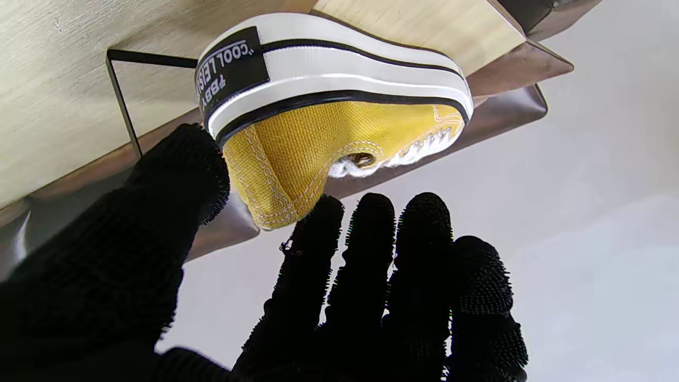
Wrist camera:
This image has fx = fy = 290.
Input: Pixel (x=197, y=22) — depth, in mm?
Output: 298 mm.
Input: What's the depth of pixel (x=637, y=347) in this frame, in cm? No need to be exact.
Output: 30 cm.
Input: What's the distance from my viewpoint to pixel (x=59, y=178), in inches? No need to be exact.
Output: 21 in.
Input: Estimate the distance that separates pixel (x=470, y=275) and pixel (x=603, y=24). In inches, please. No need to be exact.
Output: 16 in.
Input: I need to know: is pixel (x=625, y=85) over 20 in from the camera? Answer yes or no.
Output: No.
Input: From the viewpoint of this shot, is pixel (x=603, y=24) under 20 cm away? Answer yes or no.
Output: No.
